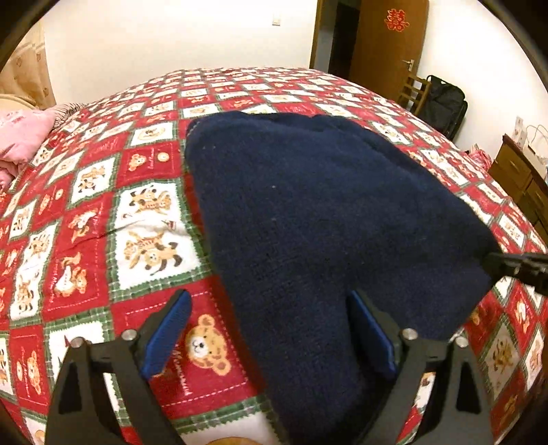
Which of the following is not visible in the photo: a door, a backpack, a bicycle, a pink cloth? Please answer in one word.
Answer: Bicycle
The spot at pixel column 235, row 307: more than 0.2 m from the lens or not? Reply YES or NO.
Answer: NO.
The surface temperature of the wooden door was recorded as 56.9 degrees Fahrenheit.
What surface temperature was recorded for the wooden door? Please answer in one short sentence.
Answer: The recorded surface temperature of the wooden door was 56.9 degrees Fahrenheit.
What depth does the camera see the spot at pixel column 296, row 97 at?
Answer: 0.446 m.
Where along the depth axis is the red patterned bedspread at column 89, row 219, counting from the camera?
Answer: 0.175 m.
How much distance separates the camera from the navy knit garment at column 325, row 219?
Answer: 0.116 m.
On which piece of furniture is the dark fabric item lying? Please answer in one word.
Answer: Bed
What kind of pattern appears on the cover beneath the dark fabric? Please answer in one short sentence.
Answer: The cover has a patchwork-like pattern of red, white and green squares with small cartoon animals.
